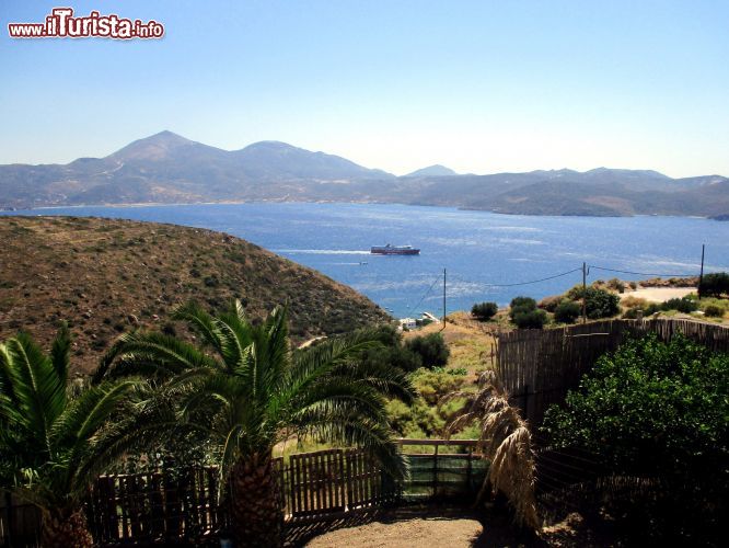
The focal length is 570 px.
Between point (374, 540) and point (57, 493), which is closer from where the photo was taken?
point (57, 493)

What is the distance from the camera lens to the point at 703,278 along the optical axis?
111ft

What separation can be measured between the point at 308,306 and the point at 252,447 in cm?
4131

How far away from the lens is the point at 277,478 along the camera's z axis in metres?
8.03

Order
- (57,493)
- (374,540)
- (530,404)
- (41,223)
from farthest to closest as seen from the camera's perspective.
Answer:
(41,223) → (530,404) → (374,540) → (57,493)

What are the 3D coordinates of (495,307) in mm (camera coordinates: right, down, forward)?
(8720, 2226, 37812)

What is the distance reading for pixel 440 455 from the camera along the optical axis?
28.8 ft

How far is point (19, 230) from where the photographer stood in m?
40.9

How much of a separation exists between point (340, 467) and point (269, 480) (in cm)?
136

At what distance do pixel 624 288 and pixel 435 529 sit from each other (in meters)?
37.2

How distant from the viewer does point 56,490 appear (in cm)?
659

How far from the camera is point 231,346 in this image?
764cm

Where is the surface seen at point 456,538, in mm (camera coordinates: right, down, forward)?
(1262, 3607, 7738)

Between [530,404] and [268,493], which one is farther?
[530,404]

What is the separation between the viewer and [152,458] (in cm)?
848

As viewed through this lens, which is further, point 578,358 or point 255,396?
point 578,358

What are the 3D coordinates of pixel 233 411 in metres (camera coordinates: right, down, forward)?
(-1.55, 1.63, 6.71)

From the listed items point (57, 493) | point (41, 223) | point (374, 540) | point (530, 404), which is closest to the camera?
point (57, 493)

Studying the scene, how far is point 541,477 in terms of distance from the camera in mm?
9070

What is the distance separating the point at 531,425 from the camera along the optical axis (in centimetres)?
936

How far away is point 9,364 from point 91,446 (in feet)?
4.38

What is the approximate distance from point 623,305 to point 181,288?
29.1m

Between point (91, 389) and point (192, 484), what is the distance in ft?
7.14
